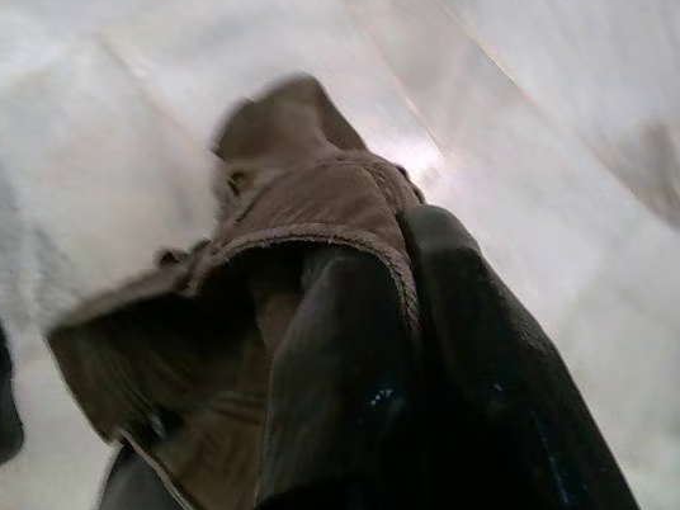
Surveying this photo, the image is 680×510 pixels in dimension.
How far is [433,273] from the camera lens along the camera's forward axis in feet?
0.223

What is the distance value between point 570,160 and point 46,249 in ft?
2.334

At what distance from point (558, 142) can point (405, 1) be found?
0.966 ft

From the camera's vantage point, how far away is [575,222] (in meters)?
0.758

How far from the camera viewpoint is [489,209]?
718 mm

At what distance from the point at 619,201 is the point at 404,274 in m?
0.827

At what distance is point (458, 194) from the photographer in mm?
706

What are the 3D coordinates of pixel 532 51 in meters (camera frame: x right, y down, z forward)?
(0.274, -0.291, 0.739)

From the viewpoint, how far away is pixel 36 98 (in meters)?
0.591

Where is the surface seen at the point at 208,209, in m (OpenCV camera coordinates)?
(-0.164, -0.055, 0.630)

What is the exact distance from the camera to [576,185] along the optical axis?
2.482ft

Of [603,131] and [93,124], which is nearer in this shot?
[93,124]

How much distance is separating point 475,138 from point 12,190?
59.3cm

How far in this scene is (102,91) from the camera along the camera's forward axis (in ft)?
1.986

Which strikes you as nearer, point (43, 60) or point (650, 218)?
point (43, 60)

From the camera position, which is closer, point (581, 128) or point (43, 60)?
point (43, 60)

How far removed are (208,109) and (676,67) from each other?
73.9 cm

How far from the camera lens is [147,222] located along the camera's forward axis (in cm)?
61.4

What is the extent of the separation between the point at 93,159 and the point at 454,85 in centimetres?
48.1

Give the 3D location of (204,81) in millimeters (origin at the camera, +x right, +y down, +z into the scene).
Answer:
(-169, -216, 628)

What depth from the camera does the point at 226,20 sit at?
634 mm
